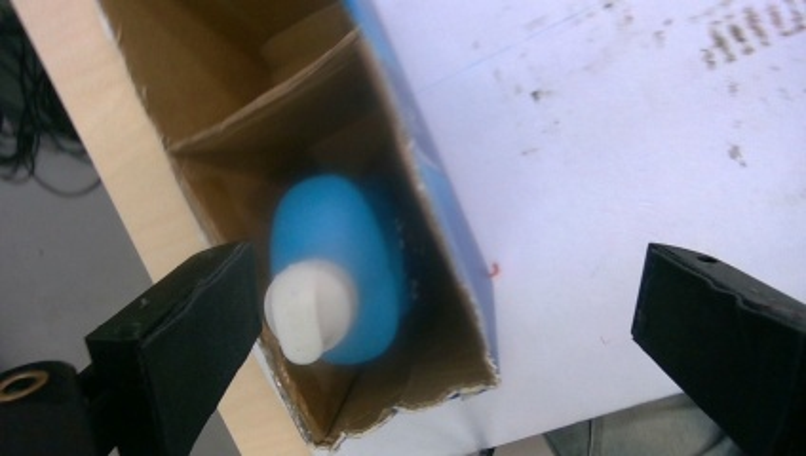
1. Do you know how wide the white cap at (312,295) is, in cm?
3.1 cm
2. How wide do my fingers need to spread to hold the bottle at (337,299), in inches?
2.3 in
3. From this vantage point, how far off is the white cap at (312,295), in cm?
13.8 cm
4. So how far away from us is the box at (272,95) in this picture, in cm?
15.7 cm
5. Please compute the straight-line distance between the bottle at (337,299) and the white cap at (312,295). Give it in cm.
0.9 cm
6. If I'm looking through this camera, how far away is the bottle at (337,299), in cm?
14.3 cm
